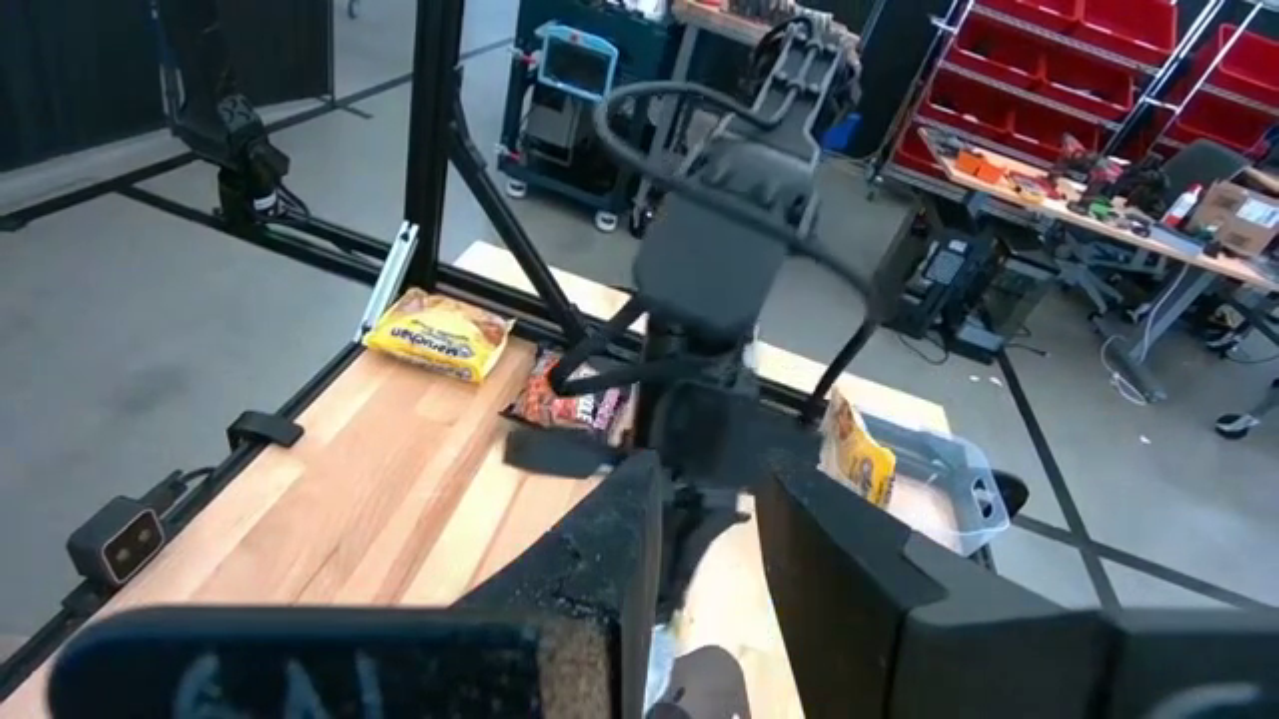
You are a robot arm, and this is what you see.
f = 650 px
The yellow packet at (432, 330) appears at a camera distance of 73 centimetres.
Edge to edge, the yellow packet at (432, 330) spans 14 centimetres.
